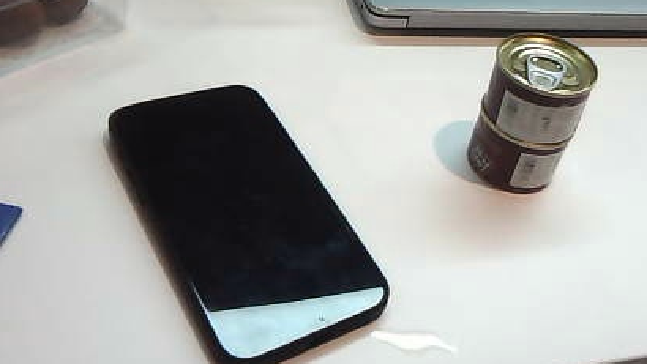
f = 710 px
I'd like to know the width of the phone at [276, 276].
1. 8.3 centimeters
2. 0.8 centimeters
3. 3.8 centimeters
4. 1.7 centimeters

1.

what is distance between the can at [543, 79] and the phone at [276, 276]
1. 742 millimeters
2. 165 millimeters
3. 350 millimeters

2.

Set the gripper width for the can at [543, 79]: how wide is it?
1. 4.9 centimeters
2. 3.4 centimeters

1.

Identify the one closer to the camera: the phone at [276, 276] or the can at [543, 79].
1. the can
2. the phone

2.

